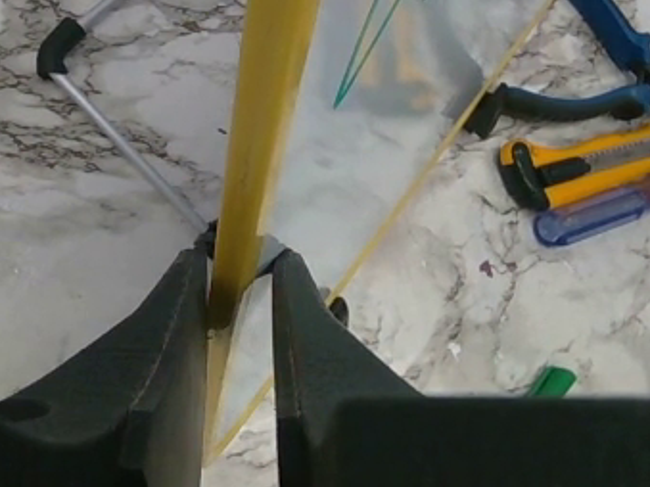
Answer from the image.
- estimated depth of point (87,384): 8.3 centimeters
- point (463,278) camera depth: 38.2 centimeters
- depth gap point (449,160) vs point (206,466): 8.2 centimeters
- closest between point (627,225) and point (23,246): point (23,246)
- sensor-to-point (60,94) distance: 29.1 centimeters
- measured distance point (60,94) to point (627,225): 32.6 centimeters
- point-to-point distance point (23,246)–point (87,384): 21.5 centimeters
